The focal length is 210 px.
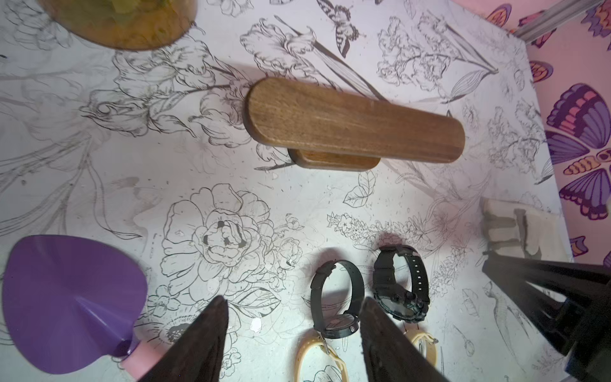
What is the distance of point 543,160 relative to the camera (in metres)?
0.497

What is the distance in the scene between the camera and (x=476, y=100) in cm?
43.3

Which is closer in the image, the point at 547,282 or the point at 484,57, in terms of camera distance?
the point at 547,282

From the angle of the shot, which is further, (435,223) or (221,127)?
(435,223)

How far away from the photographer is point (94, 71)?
0.643 feet

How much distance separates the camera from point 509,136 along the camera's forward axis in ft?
1.504

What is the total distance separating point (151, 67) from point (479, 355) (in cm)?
55.6

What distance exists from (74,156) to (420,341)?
42.7 centimetres

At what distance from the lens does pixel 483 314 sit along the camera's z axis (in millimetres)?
337

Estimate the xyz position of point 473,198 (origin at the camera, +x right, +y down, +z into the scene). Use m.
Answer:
(0.315, 0.018, 0.377)

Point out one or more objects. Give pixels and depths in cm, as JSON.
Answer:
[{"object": "slim black watch", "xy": [336, 297], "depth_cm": 25.0}, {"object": "stand", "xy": [354, 122], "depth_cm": 19.1}, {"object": "pink handle", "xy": [144, 362], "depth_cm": 15.7}]

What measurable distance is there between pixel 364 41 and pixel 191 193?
331 mm

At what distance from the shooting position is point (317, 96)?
17.7 centimetres

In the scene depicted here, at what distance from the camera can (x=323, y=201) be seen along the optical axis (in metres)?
0.263

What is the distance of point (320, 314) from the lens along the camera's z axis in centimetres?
21.3

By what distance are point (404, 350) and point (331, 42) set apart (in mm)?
345

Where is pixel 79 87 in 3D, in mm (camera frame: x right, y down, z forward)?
(-192, -83, 190)
